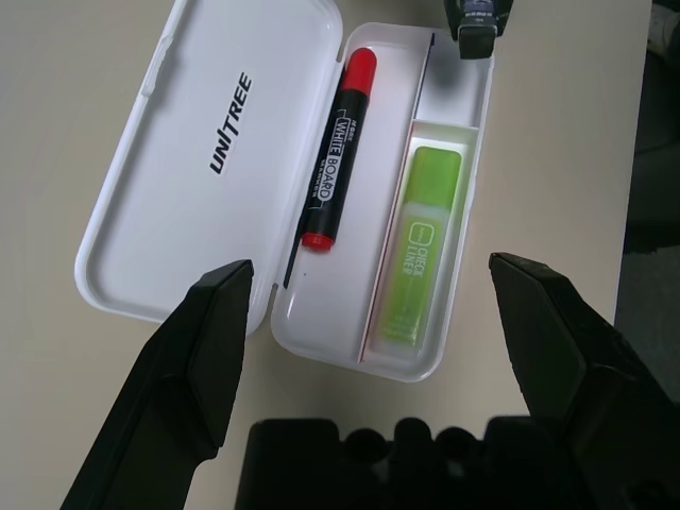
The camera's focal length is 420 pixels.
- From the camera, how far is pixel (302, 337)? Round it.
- 22 cm
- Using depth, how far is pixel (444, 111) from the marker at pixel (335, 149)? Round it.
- 7 cm
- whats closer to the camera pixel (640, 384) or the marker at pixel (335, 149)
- Pixel (640, 384)
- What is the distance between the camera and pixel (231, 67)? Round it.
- 20 cm
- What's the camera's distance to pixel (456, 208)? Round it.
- 23 cm
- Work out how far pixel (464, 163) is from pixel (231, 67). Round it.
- 13 cm
